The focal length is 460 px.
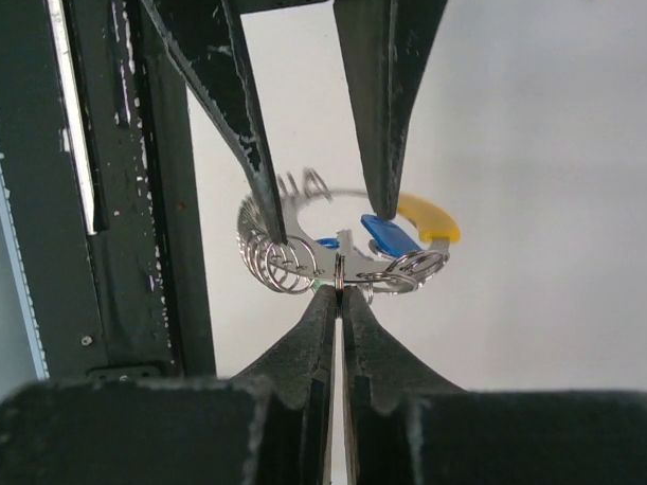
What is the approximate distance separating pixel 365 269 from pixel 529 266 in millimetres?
371

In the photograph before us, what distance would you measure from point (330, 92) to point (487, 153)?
0.162 metres

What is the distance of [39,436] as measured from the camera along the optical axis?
32mm

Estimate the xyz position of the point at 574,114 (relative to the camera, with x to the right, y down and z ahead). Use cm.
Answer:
(24.5, -12.4, 43.1)

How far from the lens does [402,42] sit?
0.115m

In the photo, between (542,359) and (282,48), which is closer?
(282,48)

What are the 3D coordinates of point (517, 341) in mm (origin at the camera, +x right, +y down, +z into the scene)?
(215, 110, 494)

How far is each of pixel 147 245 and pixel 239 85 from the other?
34.5 centimetres

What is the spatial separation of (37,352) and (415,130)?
1.362 ft

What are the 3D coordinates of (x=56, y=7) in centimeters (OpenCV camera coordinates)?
(-21.2, -18.6, 36.8)

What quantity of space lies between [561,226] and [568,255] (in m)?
0.035

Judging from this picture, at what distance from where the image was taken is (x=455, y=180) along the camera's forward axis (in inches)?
17.26

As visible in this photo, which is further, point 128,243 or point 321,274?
point 128,243

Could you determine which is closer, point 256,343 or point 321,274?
point 321,274

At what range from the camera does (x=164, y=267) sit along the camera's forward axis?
0.437m

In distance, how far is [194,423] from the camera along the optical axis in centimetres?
3.2

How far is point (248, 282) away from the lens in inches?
17.64

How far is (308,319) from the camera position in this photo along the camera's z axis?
11.3cm

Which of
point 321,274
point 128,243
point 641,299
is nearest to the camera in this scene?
point 321,274

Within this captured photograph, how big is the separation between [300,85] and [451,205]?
18.4cm

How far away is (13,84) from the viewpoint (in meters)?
0.379

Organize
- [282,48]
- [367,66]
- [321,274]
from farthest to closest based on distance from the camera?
[282,48] → [321,274] → [367,66]

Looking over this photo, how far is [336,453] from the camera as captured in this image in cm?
10.4
